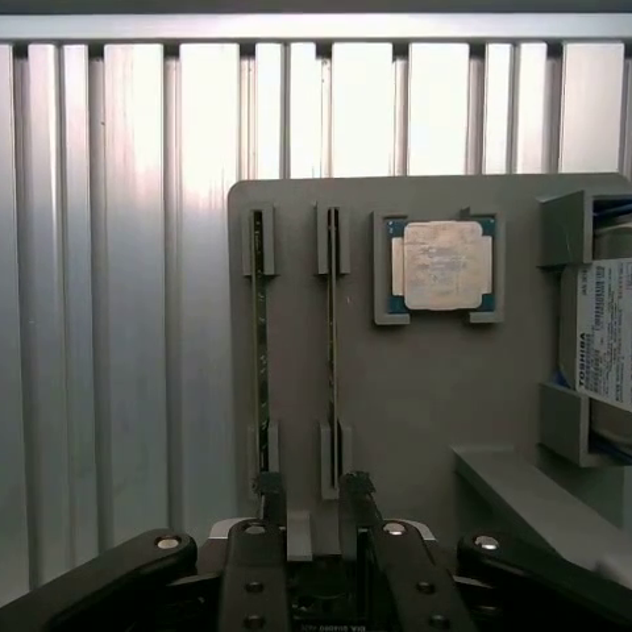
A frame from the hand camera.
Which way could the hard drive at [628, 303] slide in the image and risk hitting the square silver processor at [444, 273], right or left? left
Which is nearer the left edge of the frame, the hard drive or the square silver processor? the square silver processor
